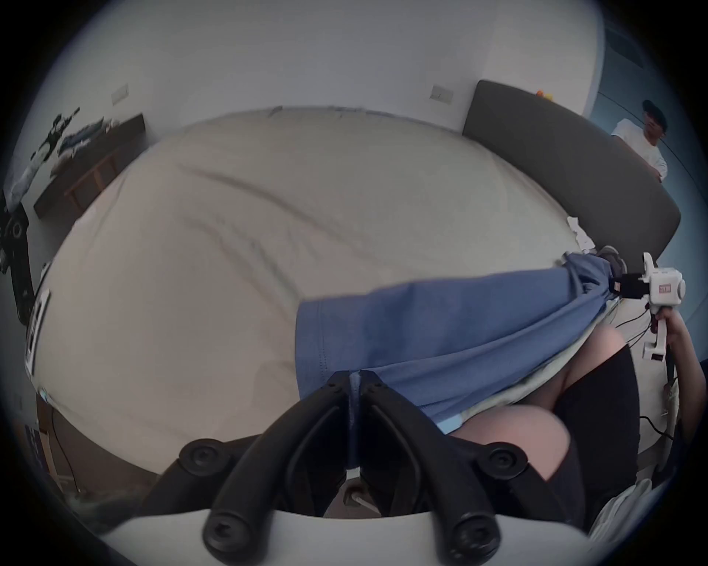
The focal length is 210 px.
If I'm looking through this camera, how far away is the point at 256,203?
1. 44 cm
2. 69 cm
3. 108 cm
4. 28 cm
4. 28 cm

The point at 502,271 or the point at 218,408: which one is nearer the camera?
1. the point at 502,271
2. the point at 218,408
2. the point at 218,408

Looking at this photo, what's the depth of the point at 206,296?
1. 18 cm
2. 10 cm
1. 18 cm

